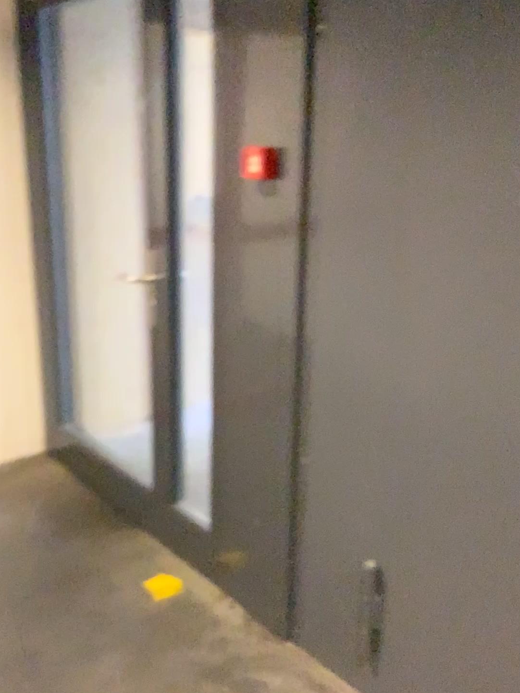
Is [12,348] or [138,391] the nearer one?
[12,348]

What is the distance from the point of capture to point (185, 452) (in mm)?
2924

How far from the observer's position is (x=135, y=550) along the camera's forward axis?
2.99 meters

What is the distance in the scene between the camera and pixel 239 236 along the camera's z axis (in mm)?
2448

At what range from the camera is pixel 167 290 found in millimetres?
2863

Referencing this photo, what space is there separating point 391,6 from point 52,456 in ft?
8.85

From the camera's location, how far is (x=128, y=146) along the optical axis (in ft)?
12.5

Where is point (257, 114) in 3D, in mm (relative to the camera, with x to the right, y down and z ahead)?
(-6, -670, 2272)

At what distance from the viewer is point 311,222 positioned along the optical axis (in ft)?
7.15

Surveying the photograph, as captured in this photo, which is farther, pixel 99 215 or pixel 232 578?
pixel 99 215

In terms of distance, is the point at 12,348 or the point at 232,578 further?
the point at 12,348

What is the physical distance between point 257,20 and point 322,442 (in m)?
1.21

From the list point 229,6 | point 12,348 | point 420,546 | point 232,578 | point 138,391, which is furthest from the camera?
point 138,391

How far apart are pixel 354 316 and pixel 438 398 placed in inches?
13.4

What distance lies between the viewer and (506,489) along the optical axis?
5.80 feet

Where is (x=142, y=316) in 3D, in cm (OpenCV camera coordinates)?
(-61, -16, 406)

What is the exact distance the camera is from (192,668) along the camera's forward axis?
91.5 inches

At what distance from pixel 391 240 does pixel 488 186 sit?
31 centimetres

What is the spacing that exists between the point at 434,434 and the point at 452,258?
0.44m

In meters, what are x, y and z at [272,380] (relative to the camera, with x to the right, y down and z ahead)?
(0.04, 0.11, 2.40)

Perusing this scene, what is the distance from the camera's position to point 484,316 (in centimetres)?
175

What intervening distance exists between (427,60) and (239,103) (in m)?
0.70

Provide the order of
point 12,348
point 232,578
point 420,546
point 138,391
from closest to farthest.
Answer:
point 420,546 < point 232,578 < point 12,348 < point 138,391
